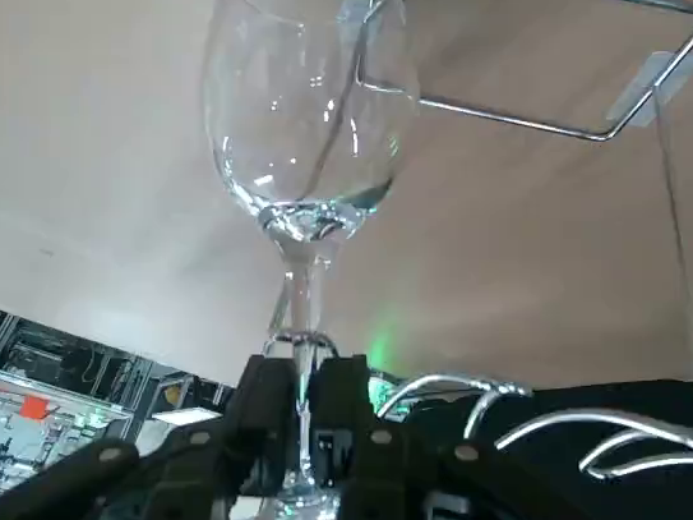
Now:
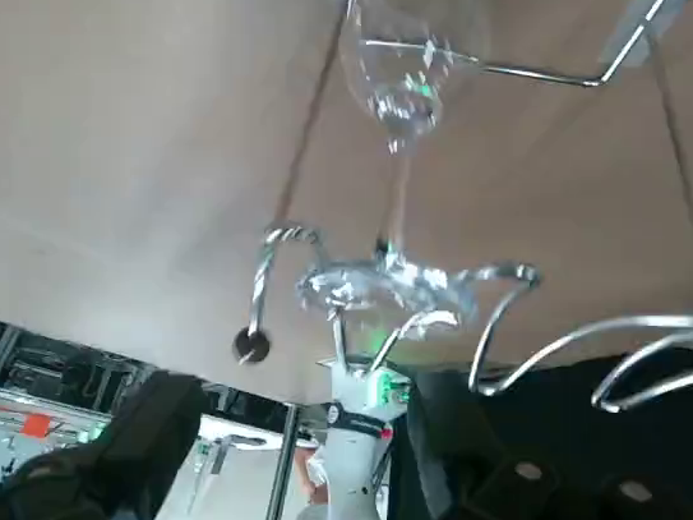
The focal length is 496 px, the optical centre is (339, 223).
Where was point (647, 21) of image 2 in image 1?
[656, 86]
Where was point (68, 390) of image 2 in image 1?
[66, 374]
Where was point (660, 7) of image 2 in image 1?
[669, 74]
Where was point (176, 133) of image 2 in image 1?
[185, 155]
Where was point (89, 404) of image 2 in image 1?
[87, 389]
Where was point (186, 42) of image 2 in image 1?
[199, 75]
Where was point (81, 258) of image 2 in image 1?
[85, 260]
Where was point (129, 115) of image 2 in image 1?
[140, 136]
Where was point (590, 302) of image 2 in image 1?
[587, 333]
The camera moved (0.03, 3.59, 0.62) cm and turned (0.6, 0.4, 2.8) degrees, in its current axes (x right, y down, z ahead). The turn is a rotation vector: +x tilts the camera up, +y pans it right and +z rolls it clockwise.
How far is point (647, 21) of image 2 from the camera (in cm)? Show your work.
In image 1: (656, 86)
Lens distortion: small
Without the rotation = (656, 86) rotated by (-0.6, -0.4, -2.8) degrees = (643, 77)
Parallax in y = 77 − 21 = 56 px
Pixels from centre = 77 − 223 = -146 px
Depth = (focal length × move down − pixels from centre × move ahead) / parallax = (496 × 3.59 − (-146) × 0.62) / 56 = (1780.64 − (-90.52)) / 56 = 1871.16 / 56 = 33.4 cm
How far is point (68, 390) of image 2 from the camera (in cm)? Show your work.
In image 1: (66, 374)
Lens distortion: small
Without the rotation = (66, 374) rotated by (-0.6, -0.4, -2.8) degrees = (68, 394)
Parallax in y = 394 − 390 = 4 px, too small to triangulate
Depth by eye ≈ 496.4 cm
